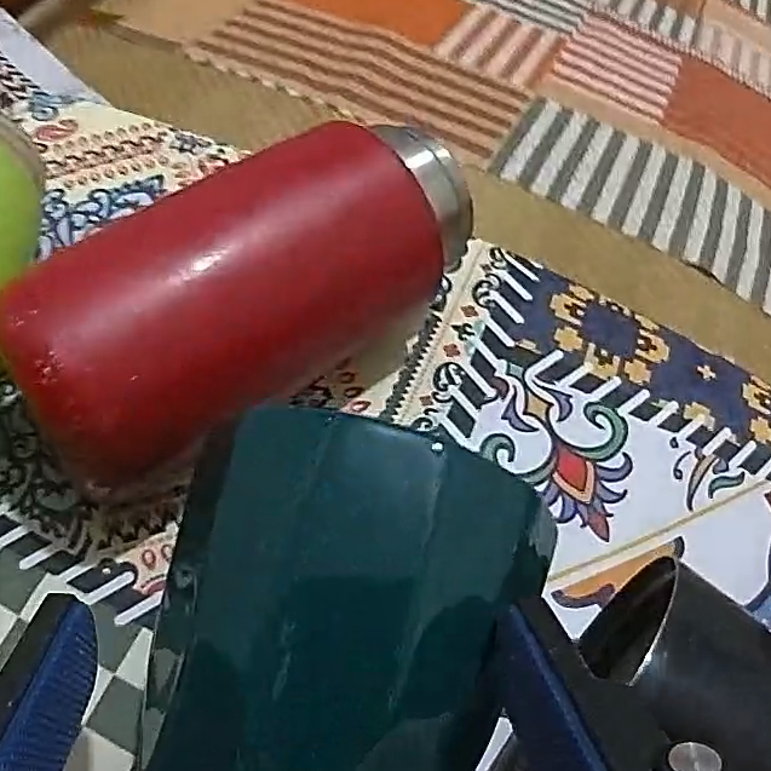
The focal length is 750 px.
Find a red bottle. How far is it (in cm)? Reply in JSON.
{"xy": [213, 305], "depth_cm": 16.1}
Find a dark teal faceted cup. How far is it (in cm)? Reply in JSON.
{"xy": [334, 692], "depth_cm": 10.7}
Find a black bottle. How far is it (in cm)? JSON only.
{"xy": [758, 717], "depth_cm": 10.2}
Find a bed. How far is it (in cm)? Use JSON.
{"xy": [673, 39], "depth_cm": 63.4}
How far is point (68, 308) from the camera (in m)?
0.15
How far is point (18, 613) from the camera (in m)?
0.18
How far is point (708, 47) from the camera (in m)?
0.63
